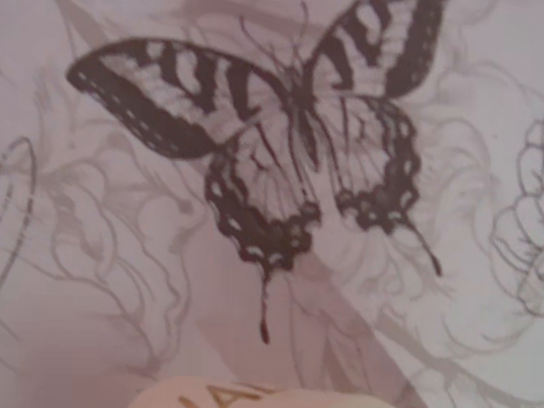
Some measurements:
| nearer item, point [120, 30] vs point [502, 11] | point [120, 30] |
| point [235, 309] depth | 12 cm |
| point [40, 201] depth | 11 cm |
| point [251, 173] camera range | 12 cm |
